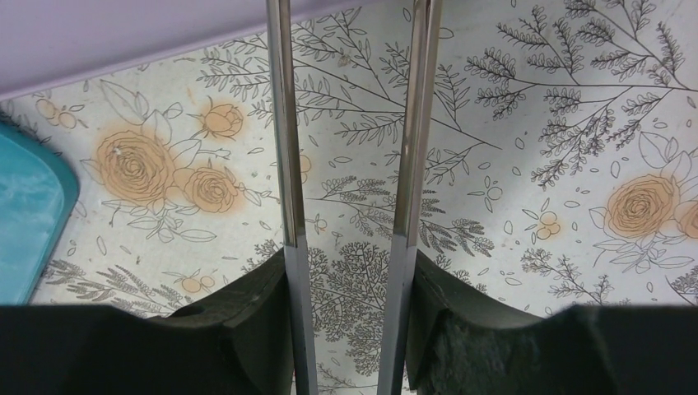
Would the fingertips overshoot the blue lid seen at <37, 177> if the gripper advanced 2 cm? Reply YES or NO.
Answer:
NO
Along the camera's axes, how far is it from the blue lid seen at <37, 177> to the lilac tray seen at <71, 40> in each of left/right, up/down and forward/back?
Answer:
3.9 cm to the right, 6.0 cm up, 2.7 cm back
